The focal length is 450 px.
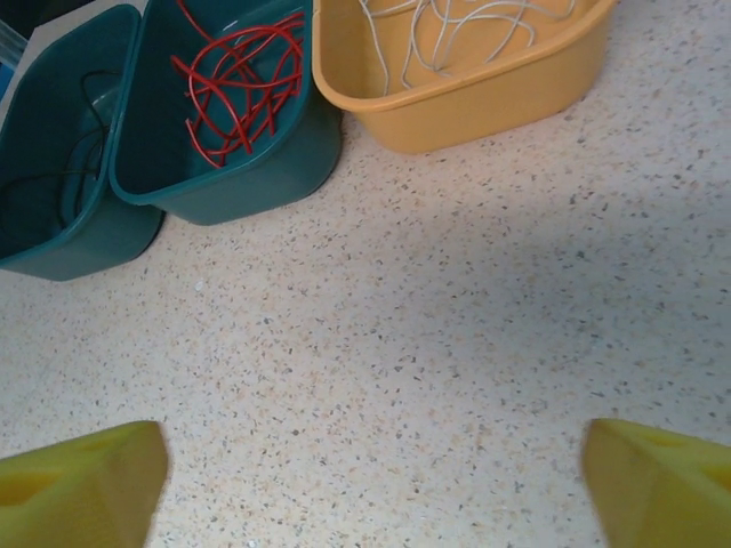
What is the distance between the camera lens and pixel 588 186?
233 mm

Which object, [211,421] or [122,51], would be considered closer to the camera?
[211,421]

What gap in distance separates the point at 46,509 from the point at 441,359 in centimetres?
19.2

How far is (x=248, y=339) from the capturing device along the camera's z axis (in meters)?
0.291

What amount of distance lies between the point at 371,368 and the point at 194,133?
0.247m

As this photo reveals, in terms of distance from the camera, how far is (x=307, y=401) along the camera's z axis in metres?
0.258

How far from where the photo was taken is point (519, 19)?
28.3 cm

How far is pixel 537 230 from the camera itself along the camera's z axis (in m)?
0.237

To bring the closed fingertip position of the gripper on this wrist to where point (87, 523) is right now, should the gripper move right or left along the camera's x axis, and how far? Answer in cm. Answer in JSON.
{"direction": "left", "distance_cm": 4.6}

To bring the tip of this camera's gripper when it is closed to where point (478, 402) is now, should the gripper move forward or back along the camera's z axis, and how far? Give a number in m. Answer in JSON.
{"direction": "forward", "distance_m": 0.127}

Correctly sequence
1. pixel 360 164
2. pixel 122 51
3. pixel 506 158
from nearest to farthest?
pixel 506 158, pixel 360 164, pixel 122 51

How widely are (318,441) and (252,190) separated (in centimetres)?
15.7

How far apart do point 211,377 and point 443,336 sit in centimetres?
15.7

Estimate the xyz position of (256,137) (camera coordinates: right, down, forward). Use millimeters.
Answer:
(-87, -111, 351)

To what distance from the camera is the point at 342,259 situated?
0.282 meters

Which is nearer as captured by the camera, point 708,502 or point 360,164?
point 708,502

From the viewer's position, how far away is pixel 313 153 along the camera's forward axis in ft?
0.909

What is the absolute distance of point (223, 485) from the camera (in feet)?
0.860

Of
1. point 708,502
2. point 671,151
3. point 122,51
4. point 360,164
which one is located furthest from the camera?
point 122,51

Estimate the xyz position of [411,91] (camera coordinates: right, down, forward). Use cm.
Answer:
(2.2, -9.1, 21.7)

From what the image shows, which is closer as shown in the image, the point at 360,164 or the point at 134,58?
the point at 360,164

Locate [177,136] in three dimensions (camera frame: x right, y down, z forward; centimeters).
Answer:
(-15.7, -11.8, 36.8)

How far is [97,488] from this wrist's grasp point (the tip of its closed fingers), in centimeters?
5.0

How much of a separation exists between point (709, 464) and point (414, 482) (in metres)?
0.167

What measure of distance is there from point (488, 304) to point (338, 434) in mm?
107

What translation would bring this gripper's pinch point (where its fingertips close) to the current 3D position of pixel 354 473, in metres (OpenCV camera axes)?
(-0.008, 0.067, 0.140)

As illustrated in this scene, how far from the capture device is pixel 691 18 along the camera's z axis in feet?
0.791
